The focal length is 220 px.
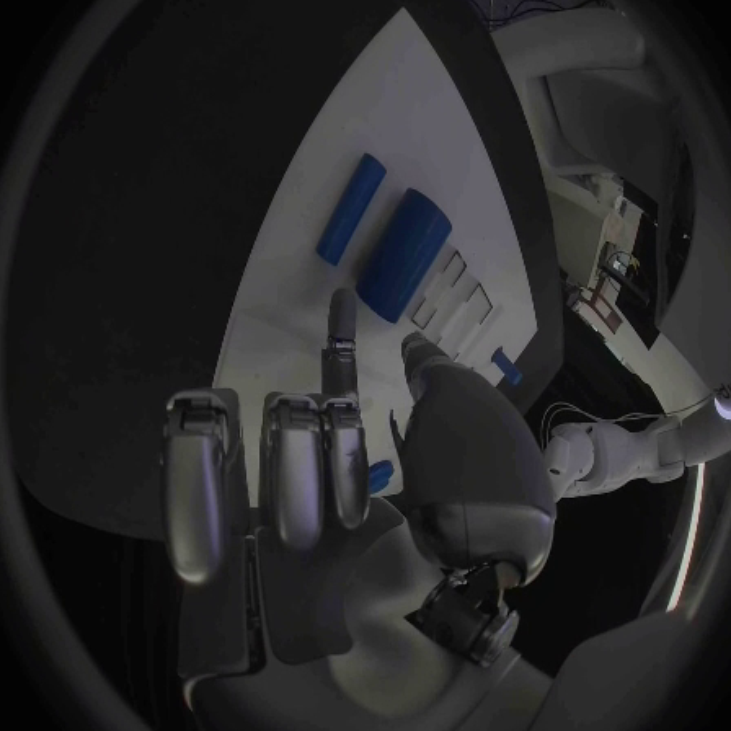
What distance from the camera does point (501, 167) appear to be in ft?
0.438

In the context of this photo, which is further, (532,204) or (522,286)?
(522,286)

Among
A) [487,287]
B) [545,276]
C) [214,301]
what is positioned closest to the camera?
[214,301]

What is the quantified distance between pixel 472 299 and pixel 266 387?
17.6 cm

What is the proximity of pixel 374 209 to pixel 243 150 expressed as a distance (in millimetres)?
78

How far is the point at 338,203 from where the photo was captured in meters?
0.106

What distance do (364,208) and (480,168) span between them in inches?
4.14

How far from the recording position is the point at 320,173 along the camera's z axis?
0.325ft

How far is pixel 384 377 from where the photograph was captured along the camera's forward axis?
0.202 metres

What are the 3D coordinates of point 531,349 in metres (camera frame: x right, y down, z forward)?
(0.312, -0.025, 0.344)

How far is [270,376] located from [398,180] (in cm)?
13.6

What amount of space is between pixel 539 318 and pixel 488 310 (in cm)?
20.7

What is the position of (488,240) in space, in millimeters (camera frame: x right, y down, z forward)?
(110, -91, 168)

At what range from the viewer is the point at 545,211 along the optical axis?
0.179 meters

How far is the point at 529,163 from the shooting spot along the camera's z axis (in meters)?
0.140

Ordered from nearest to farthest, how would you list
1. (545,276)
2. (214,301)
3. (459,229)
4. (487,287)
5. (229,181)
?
(229,181)
(214,301)
(459,229)
(487,287)
(545,276)

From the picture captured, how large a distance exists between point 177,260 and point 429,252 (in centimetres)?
14.4

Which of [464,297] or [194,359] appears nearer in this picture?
[194,359]

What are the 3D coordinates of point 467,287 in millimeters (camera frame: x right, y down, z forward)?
(85, -52, 168)

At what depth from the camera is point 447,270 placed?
0.155m

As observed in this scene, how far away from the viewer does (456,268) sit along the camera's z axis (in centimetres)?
15.6

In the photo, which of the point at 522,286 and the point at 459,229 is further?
the point at 522,286

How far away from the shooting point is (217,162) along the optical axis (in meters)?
0.077
